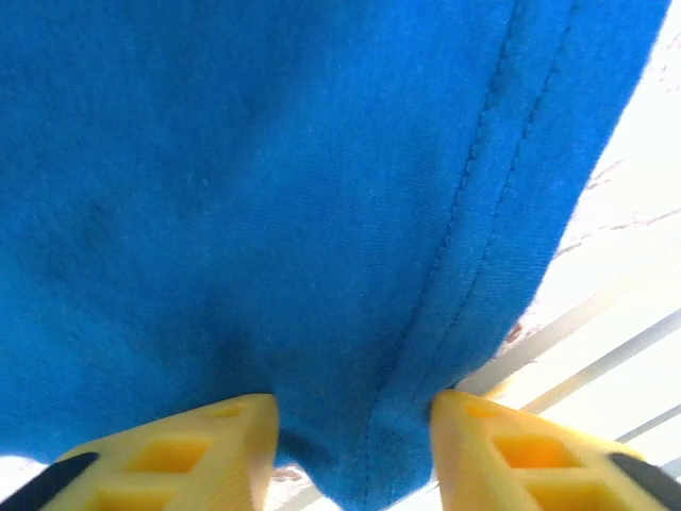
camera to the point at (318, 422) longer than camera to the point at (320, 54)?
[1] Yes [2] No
[1]
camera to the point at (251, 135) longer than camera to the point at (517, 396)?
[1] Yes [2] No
[2]
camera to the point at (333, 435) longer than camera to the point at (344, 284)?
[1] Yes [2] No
[1]
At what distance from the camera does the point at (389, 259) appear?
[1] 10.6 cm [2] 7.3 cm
[2]
